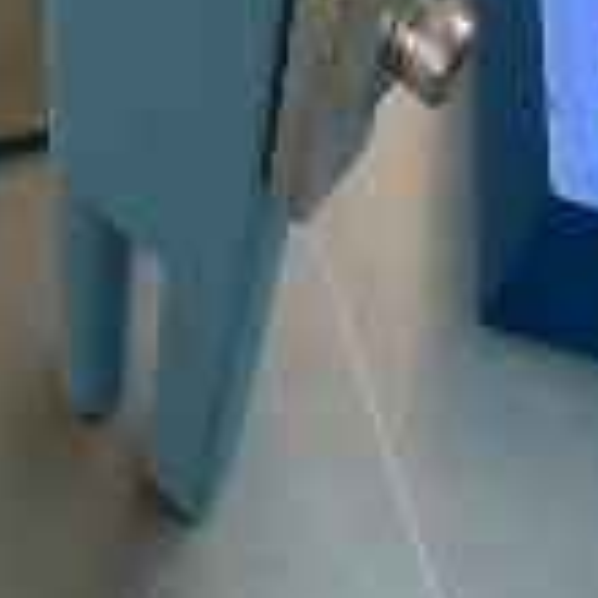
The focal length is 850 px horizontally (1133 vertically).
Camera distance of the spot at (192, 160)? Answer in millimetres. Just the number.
145
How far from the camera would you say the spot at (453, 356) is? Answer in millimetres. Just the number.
266
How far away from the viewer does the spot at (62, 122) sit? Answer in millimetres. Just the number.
158
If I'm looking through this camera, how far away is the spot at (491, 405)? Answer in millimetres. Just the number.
263
